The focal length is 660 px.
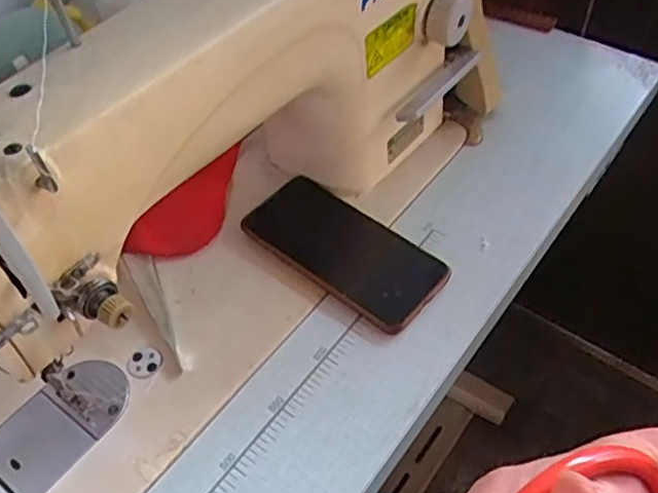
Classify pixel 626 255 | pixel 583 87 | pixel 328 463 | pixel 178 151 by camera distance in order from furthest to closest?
pixel 626 255
pixel 583 87
pixel 328 463
pixel 178 151

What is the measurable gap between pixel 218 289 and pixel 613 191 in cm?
62.5

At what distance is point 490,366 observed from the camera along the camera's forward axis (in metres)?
1.201

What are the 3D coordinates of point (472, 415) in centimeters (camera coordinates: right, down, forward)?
(24.8, 29.3, 113.0)

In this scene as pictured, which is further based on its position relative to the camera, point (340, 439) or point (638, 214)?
point (638, 214)

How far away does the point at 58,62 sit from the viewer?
352mm

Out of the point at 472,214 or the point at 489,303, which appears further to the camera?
the point at 472,214

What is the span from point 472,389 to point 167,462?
769 millimetres

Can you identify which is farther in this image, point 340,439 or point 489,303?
point 489,303

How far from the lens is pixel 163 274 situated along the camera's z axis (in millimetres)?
520

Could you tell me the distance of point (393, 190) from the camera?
56.2 centimetres

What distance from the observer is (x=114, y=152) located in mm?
339

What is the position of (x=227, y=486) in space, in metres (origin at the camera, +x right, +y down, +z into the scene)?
(-0.064, 0.152, 0.417)

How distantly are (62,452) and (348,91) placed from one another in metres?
0.318

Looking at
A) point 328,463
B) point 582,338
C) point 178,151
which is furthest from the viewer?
point 582,338

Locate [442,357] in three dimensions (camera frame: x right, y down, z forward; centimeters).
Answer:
(8.2, 8.0, 47.1)

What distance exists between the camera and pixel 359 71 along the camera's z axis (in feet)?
1.570

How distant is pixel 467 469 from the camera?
43.74 inches

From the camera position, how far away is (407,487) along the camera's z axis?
1093 millimetres

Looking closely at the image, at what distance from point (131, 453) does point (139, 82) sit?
0.241 meters

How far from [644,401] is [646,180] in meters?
0.488

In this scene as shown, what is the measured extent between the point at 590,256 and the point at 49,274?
0.919 meters

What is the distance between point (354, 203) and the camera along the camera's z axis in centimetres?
54.4
